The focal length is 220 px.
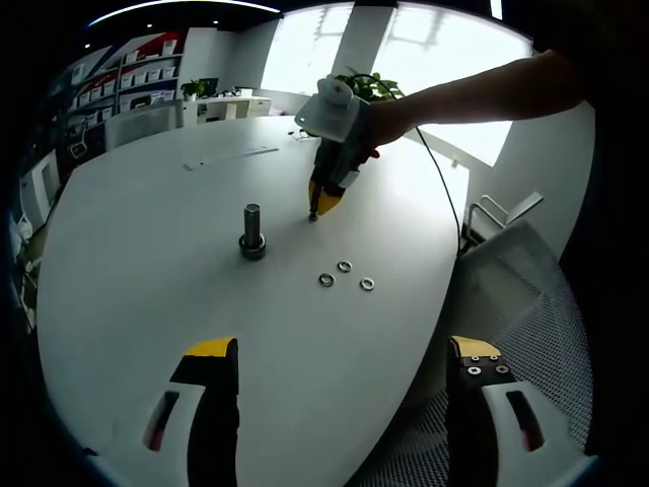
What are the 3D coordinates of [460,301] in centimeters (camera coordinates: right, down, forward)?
(19.2, 8.2, 28.2)

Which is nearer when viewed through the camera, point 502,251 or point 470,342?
point 470,342

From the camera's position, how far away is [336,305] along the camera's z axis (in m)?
0.236

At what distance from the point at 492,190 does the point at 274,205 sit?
2558 millimetres

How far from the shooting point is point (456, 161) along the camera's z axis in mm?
1433

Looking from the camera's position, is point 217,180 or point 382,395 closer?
point 382,395

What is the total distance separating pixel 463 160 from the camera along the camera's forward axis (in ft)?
6.576

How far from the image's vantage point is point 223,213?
12.21 inches

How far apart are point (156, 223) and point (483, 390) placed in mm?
405

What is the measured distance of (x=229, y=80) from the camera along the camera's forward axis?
10.440ft

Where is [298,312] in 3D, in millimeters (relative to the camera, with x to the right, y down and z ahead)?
(-39, 68, 218)

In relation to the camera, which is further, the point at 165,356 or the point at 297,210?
the point at 297,210

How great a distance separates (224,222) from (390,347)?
285 millimetres

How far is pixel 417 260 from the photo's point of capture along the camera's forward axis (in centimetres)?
34.0

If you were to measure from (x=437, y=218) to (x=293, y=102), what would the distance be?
3485 millimetres

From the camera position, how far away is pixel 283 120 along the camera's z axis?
1.063 m

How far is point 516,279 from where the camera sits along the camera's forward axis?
23.0 centimetres

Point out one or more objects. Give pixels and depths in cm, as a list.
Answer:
- large bolt (251, 231): 23.7 cm
- washers (345, 266): 28.8 cm
